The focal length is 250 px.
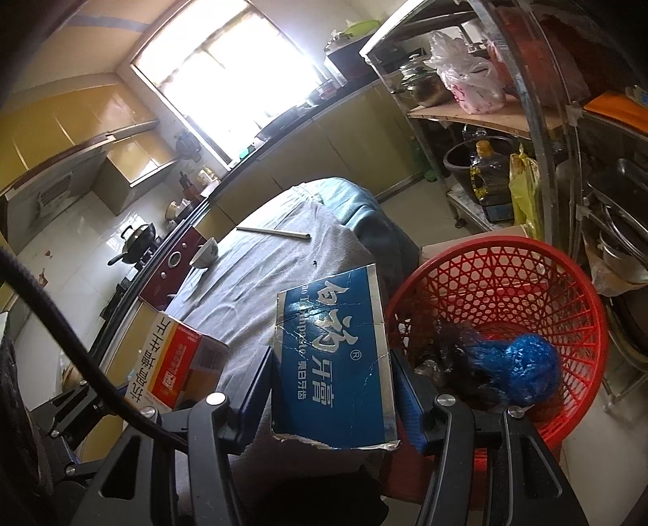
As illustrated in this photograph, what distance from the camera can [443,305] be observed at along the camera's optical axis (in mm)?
297

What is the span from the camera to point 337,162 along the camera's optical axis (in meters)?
1.385

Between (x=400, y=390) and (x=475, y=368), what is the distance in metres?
0.149

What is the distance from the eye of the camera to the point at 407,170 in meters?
1.434

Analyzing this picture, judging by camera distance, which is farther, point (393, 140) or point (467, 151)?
point (393, 140)

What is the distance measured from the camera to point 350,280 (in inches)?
4.97

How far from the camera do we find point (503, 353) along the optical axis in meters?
0.192

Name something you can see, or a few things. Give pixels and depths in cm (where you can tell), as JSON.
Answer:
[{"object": "blue plastic bag", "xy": [523, 368], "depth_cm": 16.2}, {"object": "red mesh basket", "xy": [527, 283]}, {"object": "torn blue toothpaste box", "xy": [332, 364], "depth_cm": 10.3}]

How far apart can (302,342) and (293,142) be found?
149.9cm

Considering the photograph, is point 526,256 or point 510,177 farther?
point 510,177

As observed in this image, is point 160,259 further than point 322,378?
Yes

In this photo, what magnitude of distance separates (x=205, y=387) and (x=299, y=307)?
0.309ft

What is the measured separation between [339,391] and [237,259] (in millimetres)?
540

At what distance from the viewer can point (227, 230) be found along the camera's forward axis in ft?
4.994

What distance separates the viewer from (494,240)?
0.766 ft

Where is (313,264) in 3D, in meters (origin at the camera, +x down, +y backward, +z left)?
(-0.027, -0.324, 0.019)

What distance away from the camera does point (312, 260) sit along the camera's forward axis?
1.102ft

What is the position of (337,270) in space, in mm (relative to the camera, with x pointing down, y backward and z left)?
(-15, -262, -10)
